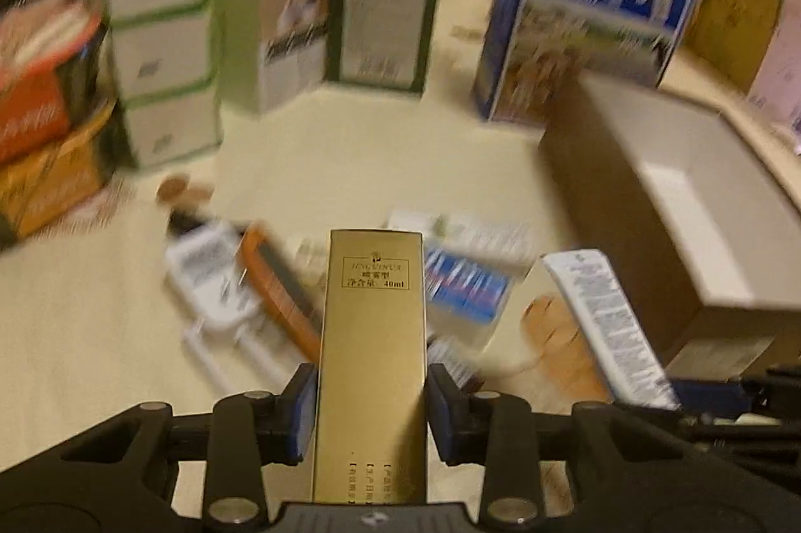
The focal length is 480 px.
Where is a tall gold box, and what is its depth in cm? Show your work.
Position in the image: (371, 424)
Edge pixels: (320, 367), (425, 367)
Apparent size = 425 − 320 = 105 px
True size ≈ 3.3 cm
Distance = focal length × true size ÷ apparent size = 480 × 3.3 ÷ 105 = 15.1 cm
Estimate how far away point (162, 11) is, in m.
0.34
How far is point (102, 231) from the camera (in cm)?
38.9
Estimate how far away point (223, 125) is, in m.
0.52
